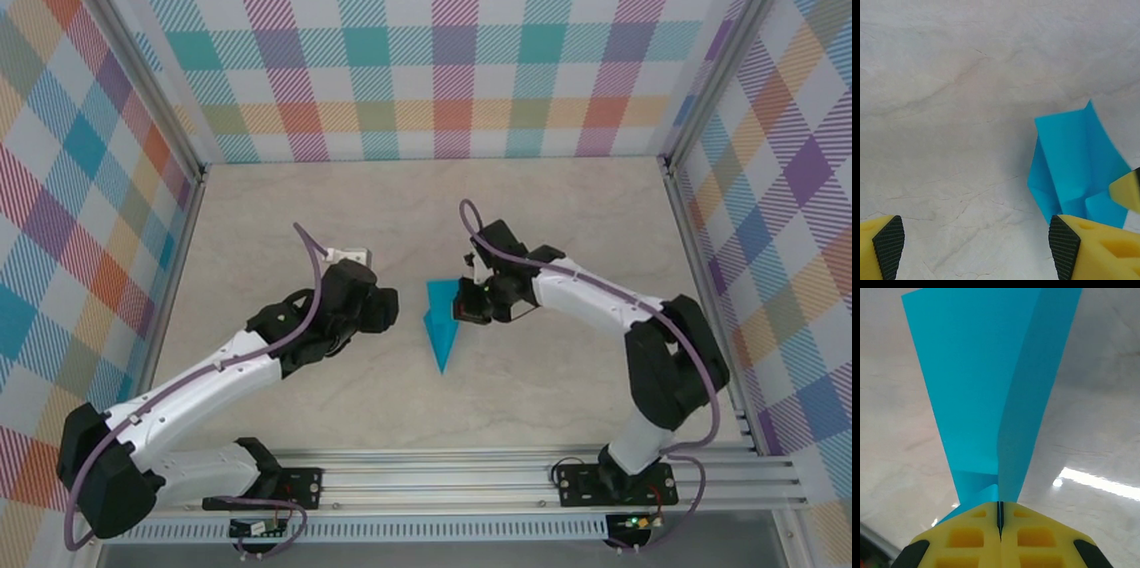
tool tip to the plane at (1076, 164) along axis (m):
0.131
